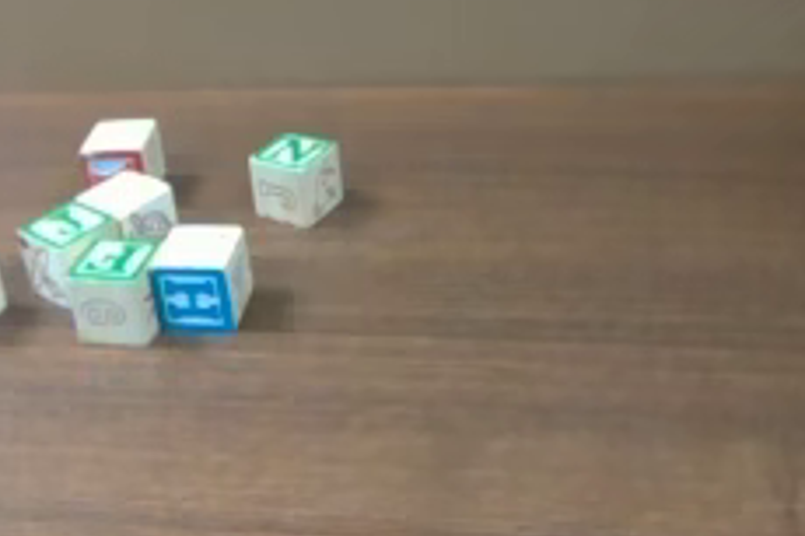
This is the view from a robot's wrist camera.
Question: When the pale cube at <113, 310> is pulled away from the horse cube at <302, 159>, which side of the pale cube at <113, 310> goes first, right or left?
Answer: Left

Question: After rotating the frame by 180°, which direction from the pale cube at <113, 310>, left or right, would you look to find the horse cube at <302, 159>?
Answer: Left

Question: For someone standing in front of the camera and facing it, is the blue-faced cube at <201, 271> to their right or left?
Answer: Right

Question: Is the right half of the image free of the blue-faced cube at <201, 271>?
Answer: Yes

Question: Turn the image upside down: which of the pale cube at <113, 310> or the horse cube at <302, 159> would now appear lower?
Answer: The horse cube

